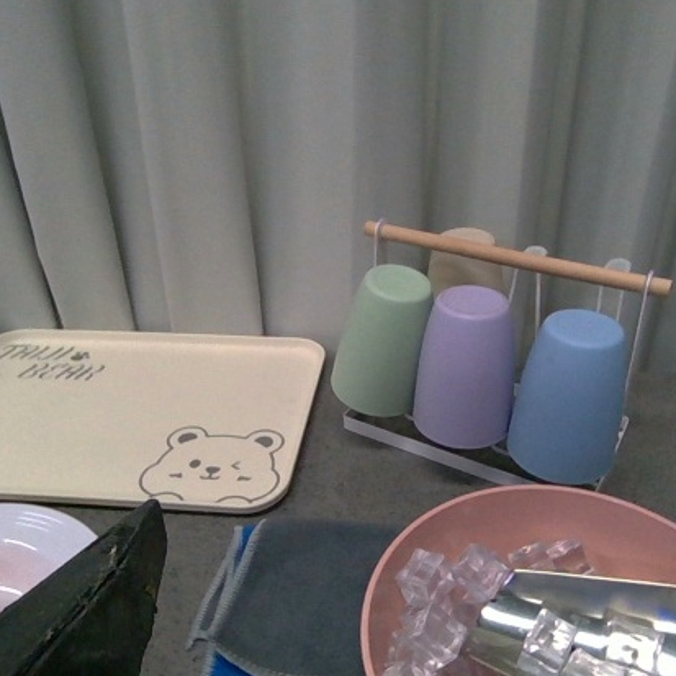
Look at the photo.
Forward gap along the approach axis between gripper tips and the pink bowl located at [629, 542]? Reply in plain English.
The approach depth from the fingertips to the pink bowl located at [629, 542] is about 19.9 cm.
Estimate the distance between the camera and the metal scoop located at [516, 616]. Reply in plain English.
In camera coordinates, the metal scoop located at [516, 616] has a depth of 32.4 cm.
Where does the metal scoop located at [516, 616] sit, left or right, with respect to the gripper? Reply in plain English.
For alignment with the metal scoop located at [516, 616], the direction of travel is right.
